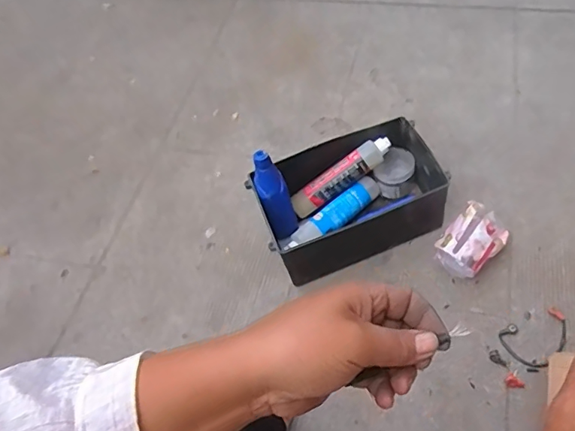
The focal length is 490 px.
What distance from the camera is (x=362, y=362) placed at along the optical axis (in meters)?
0.272

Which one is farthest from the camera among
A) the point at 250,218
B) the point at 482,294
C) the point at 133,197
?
the point at 133,197

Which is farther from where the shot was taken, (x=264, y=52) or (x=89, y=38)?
(x=89, y=38)

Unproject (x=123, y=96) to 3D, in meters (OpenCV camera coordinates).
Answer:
(-0.410, -0.302, 1.363)

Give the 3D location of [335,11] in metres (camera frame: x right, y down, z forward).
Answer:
(0.143, -0.580, 1.438)

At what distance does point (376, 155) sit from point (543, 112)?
17.60 inches

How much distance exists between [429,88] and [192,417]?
3.577ft

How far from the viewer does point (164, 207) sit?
111.9 centimetres

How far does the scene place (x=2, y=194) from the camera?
121.1 centimetres

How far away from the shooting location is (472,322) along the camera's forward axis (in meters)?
0.814

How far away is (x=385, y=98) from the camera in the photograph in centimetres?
120.4

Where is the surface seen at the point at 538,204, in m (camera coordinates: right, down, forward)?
(0.509, -0.023, 0.943)

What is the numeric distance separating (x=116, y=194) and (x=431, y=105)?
29.50 inches

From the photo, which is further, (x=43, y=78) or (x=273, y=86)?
(x=43, y=78)

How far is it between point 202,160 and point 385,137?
0.438 metres

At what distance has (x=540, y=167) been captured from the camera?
99.1 centimetres

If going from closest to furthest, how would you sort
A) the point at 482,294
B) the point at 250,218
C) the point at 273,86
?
the point at 482,294
the point at 250,218
the point at 273,86

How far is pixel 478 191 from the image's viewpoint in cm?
97.5

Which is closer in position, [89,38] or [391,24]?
[391,24]

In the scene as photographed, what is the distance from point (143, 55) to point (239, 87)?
0.344 meters

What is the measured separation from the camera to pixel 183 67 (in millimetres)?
1405

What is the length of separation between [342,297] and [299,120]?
0.938 meters

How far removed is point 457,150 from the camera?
3.494 ft
